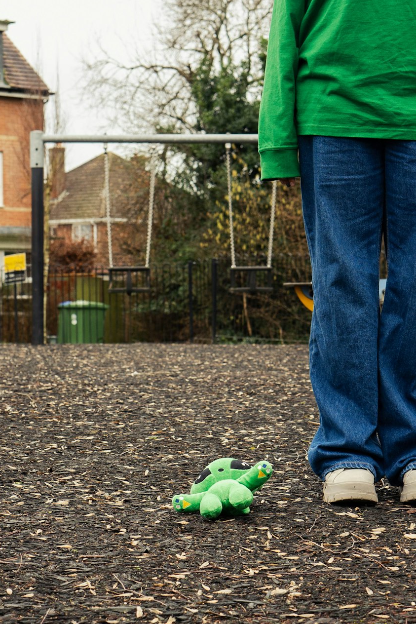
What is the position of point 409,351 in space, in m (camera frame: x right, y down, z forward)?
(0.53, 0.10, 2.22)

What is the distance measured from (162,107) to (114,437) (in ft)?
46.4

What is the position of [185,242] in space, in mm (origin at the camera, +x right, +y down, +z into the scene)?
(-405, -1265, 15579)

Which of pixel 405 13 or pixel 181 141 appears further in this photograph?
pixel 181 141

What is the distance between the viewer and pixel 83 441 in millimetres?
3202

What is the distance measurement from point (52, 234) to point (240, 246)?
1354cm

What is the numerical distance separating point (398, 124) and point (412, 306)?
1.53 feet

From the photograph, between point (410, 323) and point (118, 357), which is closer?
point (410, 323)

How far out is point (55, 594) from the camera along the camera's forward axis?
5.15 feet

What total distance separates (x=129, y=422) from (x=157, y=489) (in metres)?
1.23

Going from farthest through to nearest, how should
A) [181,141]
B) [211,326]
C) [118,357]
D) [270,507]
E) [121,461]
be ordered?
[211,326] > [181,141] > [118,357] > [121,461] > [270,507]

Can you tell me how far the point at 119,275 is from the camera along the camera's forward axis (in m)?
17.1

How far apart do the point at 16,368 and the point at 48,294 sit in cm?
1121

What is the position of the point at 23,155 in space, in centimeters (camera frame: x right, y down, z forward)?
(-450, -382, 2098)

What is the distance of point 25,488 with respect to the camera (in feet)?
8.02

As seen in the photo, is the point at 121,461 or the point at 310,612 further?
the point at 121,461

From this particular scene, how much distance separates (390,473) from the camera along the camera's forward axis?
2238 millimetres

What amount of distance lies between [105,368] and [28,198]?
16427 mm

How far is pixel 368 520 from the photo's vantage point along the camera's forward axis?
79.1 inches

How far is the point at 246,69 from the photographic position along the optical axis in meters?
15.9

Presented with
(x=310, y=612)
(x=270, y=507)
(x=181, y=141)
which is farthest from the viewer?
(x=181, y=141)

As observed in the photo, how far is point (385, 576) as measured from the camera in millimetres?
1625

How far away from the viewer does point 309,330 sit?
44.0ft
